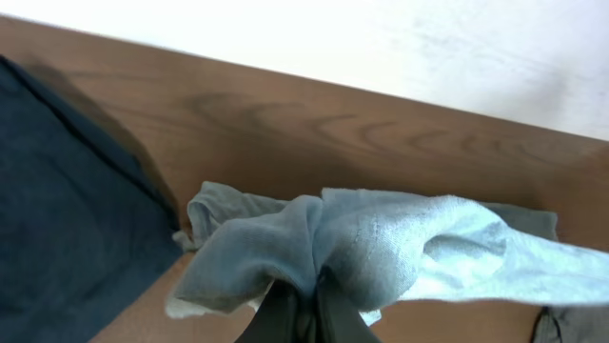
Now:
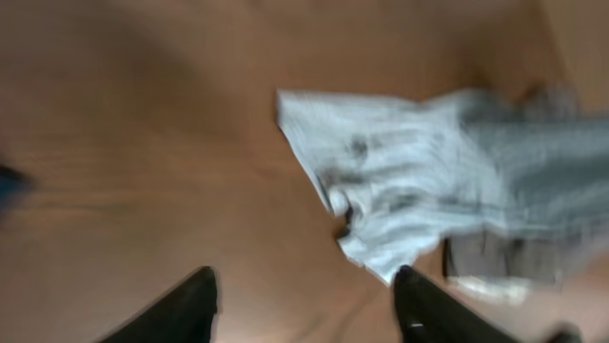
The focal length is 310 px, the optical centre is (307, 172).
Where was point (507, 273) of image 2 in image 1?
out of view
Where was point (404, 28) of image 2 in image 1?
[485, 180]
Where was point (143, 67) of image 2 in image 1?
[286, 181]
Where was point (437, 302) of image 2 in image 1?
on the gripper
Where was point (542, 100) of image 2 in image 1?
out of view
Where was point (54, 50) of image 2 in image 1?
[237, 161]
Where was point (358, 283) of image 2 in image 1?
out of view
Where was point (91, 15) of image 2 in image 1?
[263, 143]
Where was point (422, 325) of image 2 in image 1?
on the gripper
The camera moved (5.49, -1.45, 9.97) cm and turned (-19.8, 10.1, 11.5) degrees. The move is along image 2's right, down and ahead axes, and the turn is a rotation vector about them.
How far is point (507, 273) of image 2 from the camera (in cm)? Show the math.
In image 1: out of view, so can't triangulate
Estimated depth: about 51.0 cm
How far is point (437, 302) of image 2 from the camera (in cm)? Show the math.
In image 1: it moves with the camera, so can't triangulate
Estimated depth: about 7.0 cm
